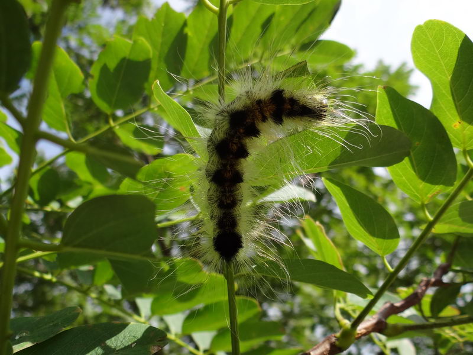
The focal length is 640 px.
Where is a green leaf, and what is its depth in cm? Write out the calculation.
Location: (329, 152)
Edges: (255, 164), (407, 139)
Size in pixels = √((407 − 255)² + (164 − 139)²) = 154 px
Real size ≈ 2.9 cm
Depth = focal length × real size ÷ size in pixels = 640 × 2.9 ÷ 154 = 12.1 cm
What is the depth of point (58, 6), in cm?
8.0
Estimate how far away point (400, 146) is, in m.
0.114
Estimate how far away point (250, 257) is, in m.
0.136
